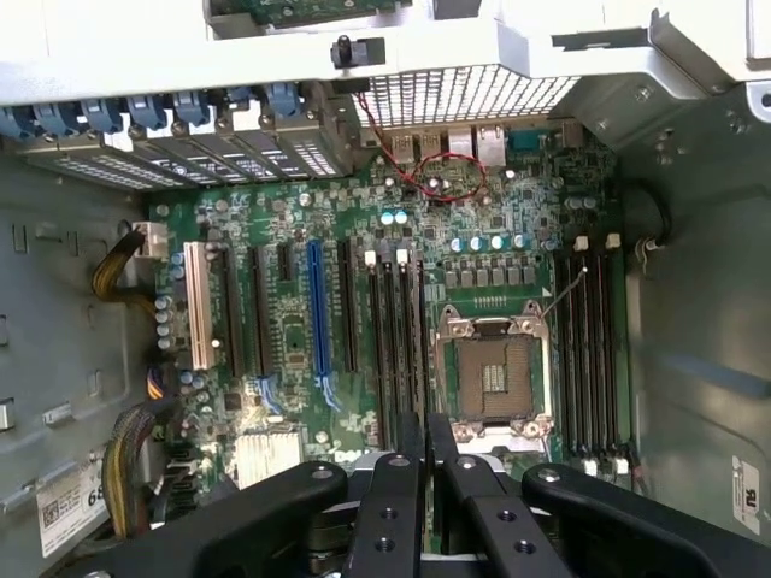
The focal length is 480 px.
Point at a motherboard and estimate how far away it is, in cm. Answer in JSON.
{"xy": [330, 307], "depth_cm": 32.9}
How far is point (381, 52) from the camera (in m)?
0.17
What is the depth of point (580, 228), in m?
0.32
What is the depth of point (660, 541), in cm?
7.9
